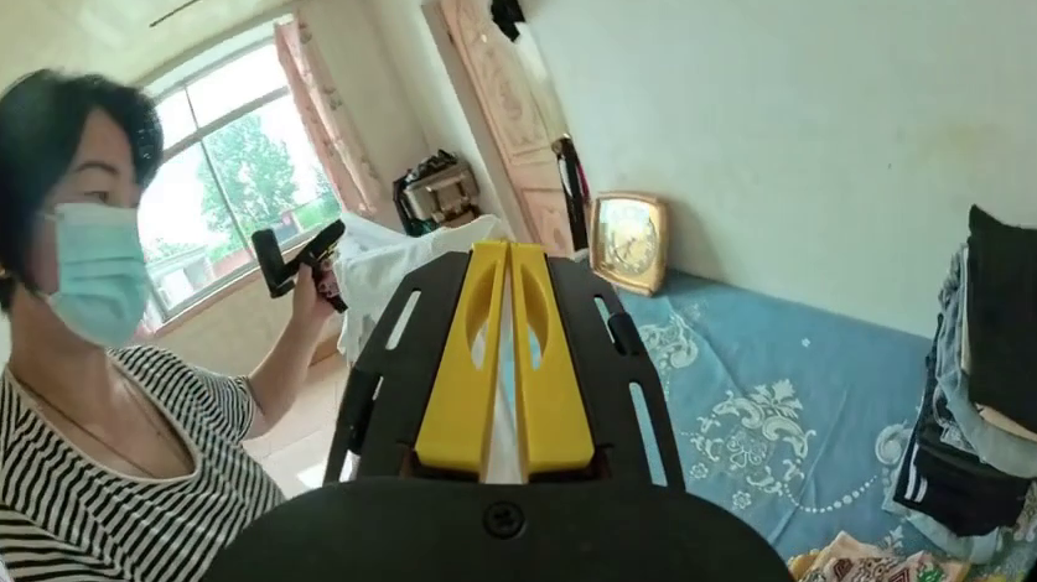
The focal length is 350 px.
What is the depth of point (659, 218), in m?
1.23
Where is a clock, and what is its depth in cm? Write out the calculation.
Location: (631, 240)
Edge pixels: (628, 193), (628, 289)
Apparent size = 289 − 193 = 96 px
Real size ≈ 40.2 cm
Depth = focal length × real size ÷ apparent size = 350 × 40.2 ÷ 96 = 146.6 cm
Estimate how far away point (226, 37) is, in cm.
251.8
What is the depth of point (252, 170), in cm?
317.6
